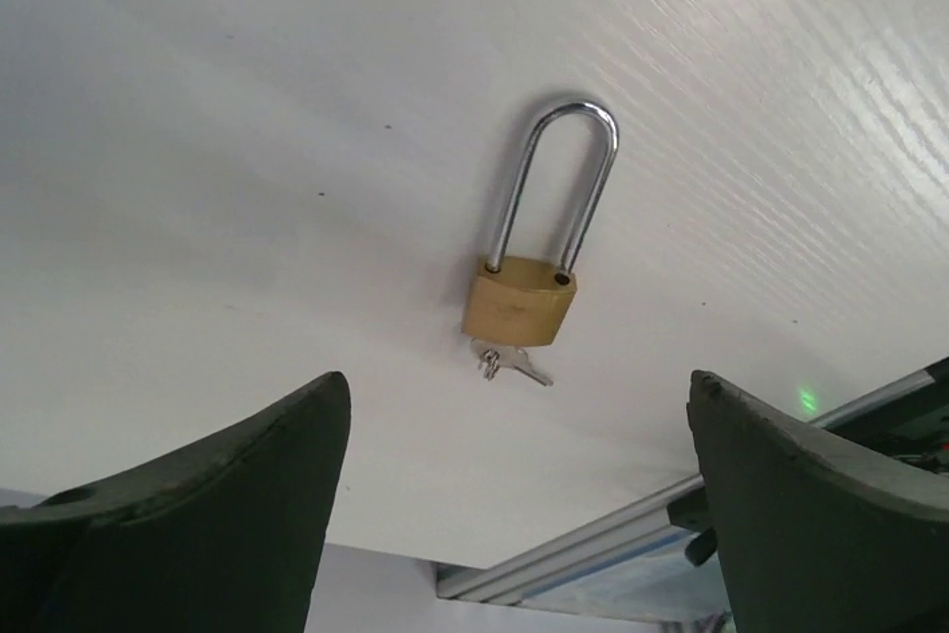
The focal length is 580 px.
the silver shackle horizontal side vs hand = Right
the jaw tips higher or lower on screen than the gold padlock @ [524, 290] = Lower
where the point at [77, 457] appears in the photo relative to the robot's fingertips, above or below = Below
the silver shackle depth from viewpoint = 5.3 inches
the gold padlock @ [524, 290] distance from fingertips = 1.2 inches
